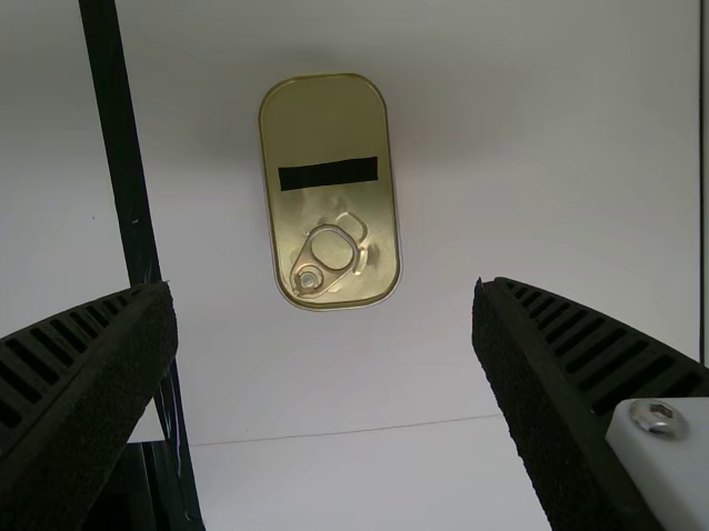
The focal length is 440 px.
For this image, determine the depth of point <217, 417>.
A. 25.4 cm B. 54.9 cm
A
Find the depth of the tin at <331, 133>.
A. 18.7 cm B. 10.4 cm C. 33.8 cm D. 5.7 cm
A
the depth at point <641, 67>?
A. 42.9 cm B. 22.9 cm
B
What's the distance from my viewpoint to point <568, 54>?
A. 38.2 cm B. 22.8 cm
B
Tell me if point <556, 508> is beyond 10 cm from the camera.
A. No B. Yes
A
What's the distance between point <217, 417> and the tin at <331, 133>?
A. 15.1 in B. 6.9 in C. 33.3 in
B
